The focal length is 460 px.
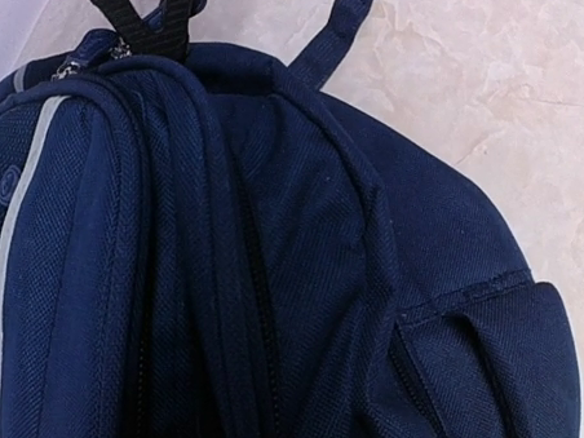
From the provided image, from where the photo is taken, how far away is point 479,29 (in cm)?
22.7

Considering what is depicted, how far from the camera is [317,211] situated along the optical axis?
14.7cm

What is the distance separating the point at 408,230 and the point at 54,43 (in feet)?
1.568

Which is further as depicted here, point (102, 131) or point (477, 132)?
point (477, 132)

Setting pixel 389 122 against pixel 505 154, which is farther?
pixel 389 122

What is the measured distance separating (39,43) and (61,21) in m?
0.043

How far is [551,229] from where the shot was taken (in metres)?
0.183

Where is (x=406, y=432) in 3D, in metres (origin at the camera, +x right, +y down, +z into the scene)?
(0.031, 0.055, 0.107)

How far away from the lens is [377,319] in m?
0.124

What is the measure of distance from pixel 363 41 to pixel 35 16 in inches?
20.49

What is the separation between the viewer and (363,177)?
0.484ft

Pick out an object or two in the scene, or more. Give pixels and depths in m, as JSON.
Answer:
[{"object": "side pocket", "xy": [494, 376], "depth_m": 0.118}]

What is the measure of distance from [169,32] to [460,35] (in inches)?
6.40

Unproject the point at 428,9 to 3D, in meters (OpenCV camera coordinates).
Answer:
(0.082, -0.124, 0.245)

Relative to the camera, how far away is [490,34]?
22.3 cm

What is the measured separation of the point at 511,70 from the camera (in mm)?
212

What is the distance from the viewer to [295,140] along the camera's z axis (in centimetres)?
16.2

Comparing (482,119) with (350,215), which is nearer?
(350,215)
